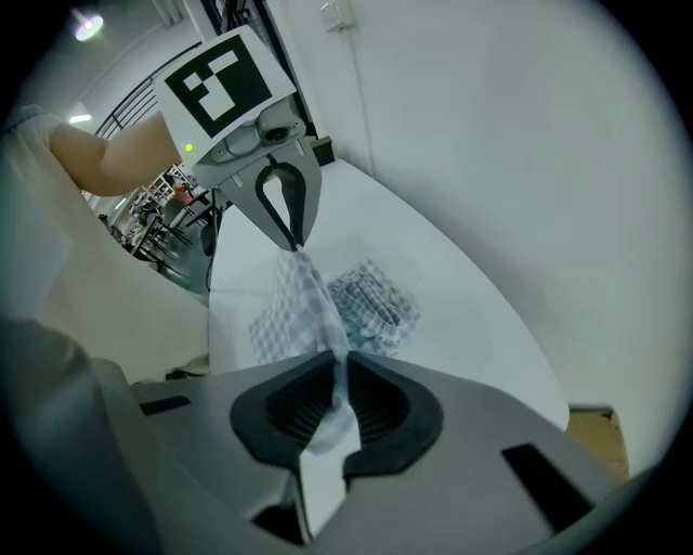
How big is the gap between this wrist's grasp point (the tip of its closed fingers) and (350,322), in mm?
153

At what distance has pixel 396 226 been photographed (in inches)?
14.18

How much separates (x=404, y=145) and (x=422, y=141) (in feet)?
0.22

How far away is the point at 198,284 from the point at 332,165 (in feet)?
6.88

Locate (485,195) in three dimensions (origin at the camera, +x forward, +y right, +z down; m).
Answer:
(0.263, 0.301, -0.164)

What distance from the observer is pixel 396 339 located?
23.1cm

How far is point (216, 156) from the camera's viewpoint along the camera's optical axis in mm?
92

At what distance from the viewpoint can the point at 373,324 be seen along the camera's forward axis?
0.25 m

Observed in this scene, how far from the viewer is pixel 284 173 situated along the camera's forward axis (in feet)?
0.48

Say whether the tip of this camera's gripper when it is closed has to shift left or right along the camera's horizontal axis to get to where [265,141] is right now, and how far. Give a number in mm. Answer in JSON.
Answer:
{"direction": "left", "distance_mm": 56}

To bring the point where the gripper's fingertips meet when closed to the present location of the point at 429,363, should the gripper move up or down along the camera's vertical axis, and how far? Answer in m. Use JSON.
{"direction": "down", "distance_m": 0.079}

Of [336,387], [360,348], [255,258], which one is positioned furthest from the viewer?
[255,258]

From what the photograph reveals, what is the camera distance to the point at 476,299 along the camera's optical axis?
0.24 meters

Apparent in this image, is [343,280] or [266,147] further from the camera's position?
[343,280]

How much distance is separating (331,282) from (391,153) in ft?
1.42

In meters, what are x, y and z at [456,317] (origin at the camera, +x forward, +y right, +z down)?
(0.231, 0.184, 0.072)

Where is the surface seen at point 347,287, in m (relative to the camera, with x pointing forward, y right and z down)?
(0.286, 0.006, 0.026)

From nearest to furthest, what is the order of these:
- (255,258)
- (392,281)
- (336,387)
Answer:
(336,387) → (392,281) → (255,258)

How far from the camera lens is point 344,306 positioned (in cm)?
27.1

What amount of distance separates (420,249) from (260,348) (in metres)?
0.37

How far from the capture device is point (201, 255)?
1.91 m

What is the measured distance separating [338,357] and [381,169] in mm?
596

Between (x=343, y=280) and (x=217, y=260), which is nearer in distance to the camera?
(x=343, y=280)

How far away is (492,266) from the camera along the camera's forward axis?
341 millimetres

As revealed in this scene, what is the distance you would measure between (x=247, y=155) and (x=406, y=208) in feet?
1.23

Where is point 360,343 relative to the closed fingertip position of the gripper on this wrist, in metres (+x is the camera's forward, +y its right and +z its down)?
(0.133, 0.032, 0.055)

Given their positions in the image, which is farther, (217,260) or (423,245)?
(217,260)
